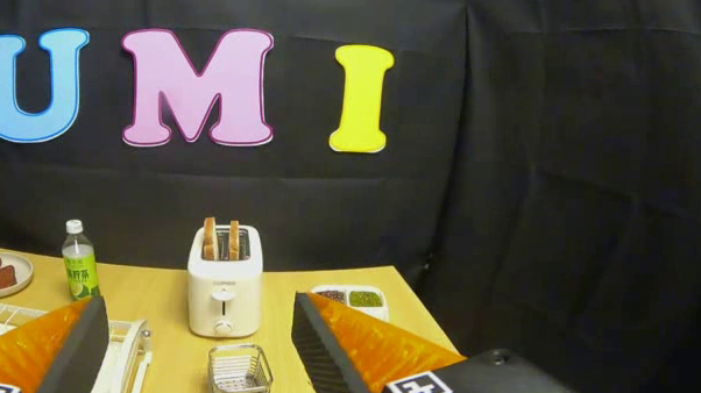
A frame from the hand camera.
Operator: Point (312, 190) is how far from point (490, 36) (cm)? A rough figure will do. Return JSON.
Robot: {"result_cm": 74}
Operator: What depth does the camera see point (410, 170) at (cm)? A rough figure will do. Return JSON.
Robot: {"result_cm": 108}
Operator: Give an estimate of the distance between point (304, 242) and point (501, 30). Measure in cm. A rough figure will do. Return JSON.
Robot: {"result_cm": 89}
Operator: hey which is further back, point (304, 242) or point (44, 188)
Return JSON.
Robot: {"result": "point (304, 242)"}
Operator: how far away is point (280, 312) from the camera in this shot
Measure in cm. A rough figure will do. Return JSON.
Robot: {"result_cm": 71}
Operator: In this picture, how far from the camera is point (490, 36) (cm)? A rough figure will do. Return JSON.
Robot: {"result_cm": 100}
